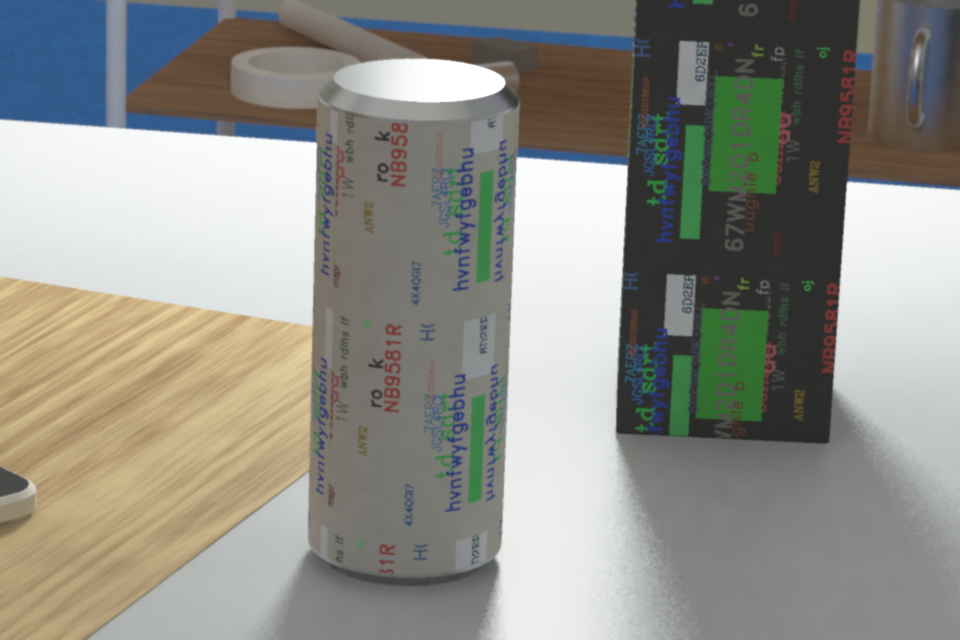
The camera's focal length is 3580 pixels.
the depth at the can seen at 411,319 (centimeters)? Roughly is fine.
93 centimetres

camera to point 412,562 distance pls
Measure in centimeters. Roughly is fine.
95 centimetres

How far does point 619,361 lie from the point of view of this shot (centimeters)? Roughly is fine.
107 centimetres

